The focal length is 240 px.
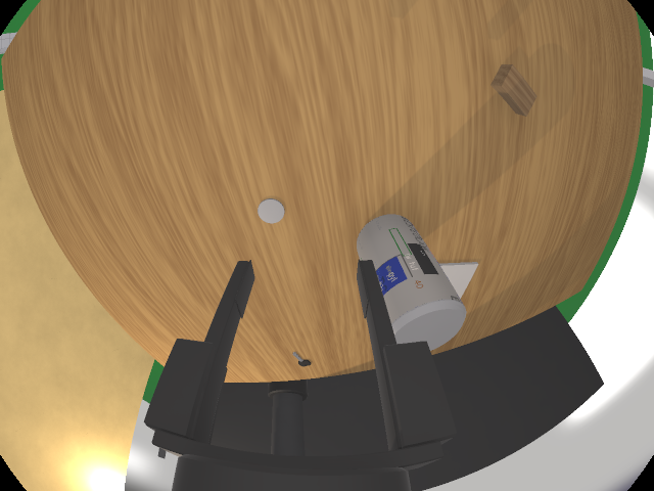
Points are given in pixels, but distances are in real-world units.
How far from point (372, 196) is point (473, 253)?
0.554 feet

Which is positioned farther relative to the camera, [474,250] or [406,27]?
[474,250]

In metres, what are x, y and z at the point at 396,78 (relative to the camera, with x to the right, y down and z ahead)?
(0.058, -0.137, 0.160)

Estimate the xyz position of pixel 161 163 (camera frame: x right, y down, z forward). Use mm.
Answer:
(-156, -78, 182)

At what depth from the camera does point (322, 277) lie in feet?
0.914

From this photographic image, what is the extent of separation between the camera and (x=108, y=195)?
190 millimetres

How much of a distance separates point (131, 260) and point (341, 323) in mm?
306

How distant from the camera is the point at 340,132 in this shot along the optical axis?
186 millimetres

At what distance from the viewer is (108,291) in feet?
0.891

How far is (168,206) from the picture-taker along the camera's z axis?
0.208 meters

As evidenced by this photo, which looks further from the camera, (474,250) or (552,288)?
(552,288)

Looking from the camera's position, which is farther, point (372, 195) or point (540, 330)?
point (540, 330)

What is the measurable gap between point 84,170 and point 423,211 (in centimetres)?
38.7

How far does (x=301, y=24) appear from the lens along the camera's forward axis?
13.0cm

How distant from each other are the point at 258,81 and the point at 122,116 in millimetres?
141

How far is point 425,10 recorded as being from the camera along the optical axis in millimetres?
121

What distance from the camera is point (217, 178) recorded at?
7.85 inches
